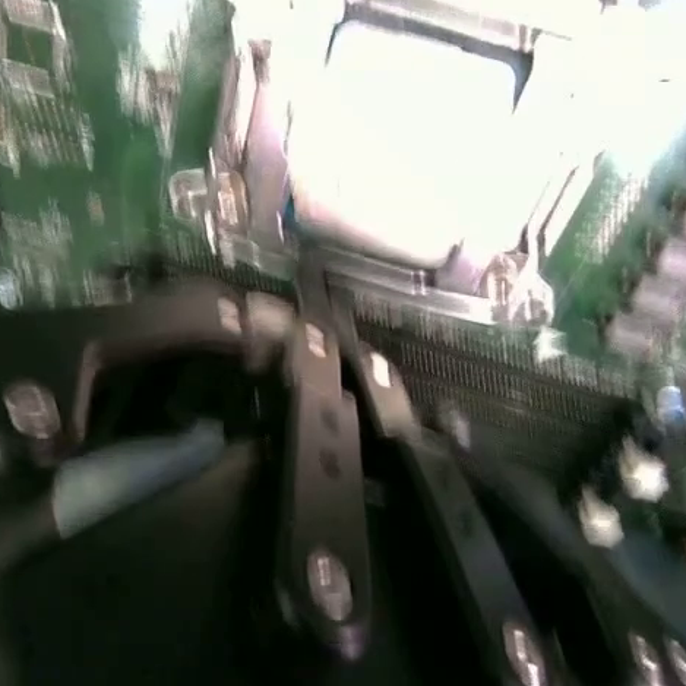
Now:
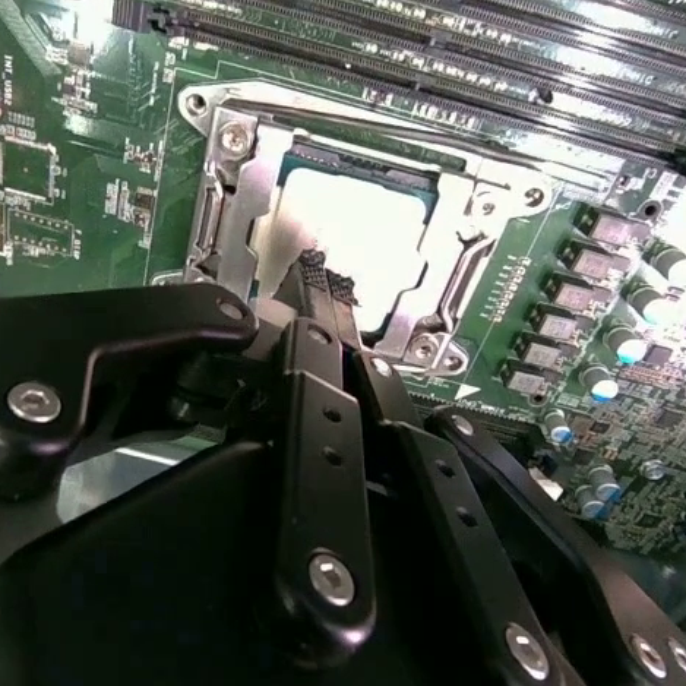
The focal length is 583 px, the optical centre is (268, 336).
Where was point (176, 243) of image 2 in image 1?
[199, 128]
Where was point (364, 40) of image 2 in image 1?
out of view
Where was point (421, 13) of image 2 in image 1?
out of view
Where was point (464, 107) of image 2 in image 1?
out of view
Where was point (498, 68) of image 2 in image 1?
out of view
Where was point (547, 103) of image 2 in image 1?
out of view
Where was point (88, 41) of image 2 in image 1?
out of view
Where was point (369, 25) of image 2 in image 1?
out of view
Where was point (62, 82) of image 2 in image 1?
out of view
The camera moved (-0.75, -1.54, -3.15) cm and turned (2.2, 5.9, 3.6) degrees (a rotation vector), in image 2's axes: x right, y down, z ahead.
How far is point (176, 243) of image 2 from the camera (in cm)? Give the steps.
Same point in image 1: (199, 128)
Lens distortion: small
Corrected for the turn = (199, 128) rotated by (-2.2, -5.9, -3.6) degrees = (126, 156)
Shift in y = 156 - 243 = -87 px
Pixels from centre = 156 - 336 = -180 px
Depth = (focal length * move down - pixels from centre * move ahead) / shift = (583 * (-1.54) - (-180) * (-3.15)) / (-87) = (-897.82 - 567) / (-87) = -1464.82 / (-87) = 16.8 cm
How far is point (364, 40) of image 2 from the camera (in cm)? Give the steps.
Same point in image 1: out of view, so can't triangulate
Depth by eye: about 13.9 cm
